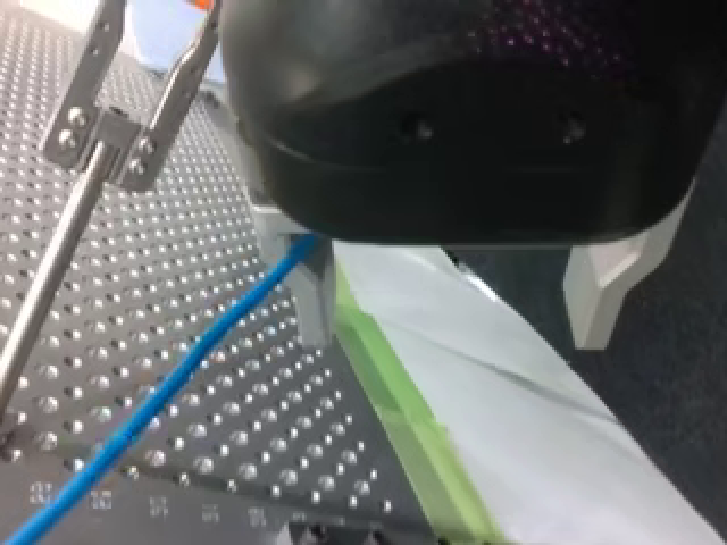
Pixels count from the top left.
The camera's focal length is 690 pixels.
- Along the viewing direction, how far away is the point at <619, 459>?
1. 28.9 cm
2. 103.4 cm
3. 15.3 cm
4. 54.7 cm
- 4.
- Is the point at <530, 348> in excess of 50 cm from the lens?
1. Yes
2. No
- 1.
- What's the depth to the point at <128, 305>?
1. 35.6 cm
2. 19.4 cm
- 1.
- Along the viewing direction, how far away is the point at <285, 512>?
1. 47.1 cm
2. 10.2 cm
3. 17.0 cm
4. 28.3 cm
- 4.
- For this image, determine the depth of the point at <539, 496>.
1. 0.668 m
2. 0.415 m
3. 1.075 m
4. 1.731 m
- 2.
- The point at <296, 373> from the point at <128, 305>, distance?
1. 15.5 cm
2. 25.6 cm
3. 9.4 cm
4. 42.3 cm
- 3.
